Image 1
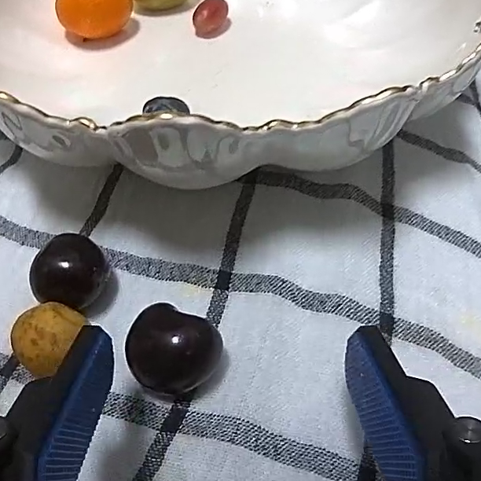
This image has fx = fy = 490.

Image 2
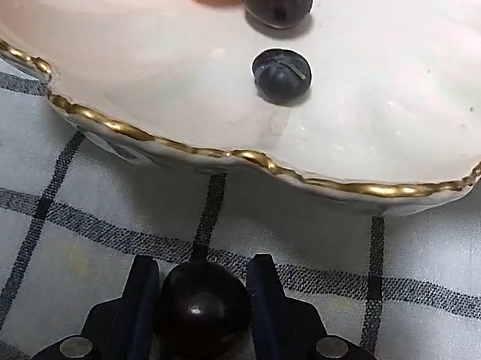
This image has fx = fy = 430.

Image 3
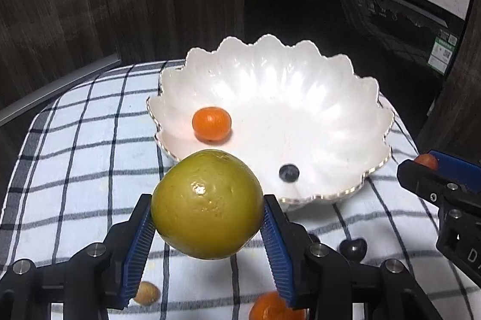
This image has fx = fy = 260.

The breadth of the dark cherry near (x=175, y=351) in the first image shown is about 2.8 cm.
